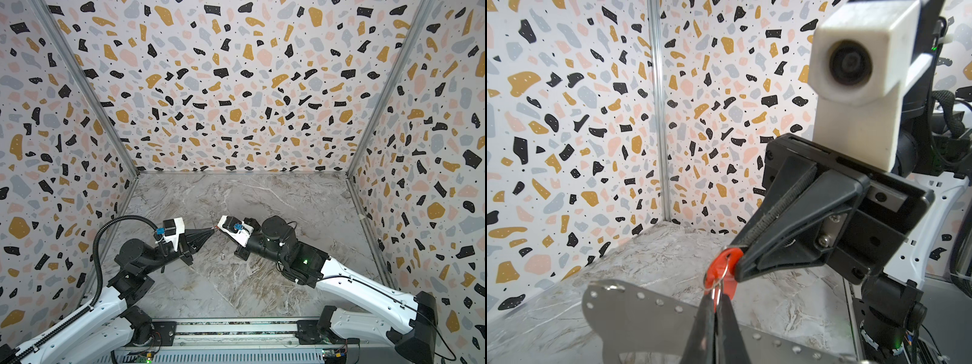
> Depth check: is the spot at column 515, row 243 in front of the spot at column 594, row 141 from the camera's point of view? Answer in JSON.
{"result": true}
> From where this photo was taken, how far away is the spot at column 706, row 81? [cm] Answer in JSON.
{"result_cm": 80.2}
> Need to know if the spot at column 497, row 99 is further from the camera than the spot at column 679, row 224. Answer in JSON.
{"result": false}
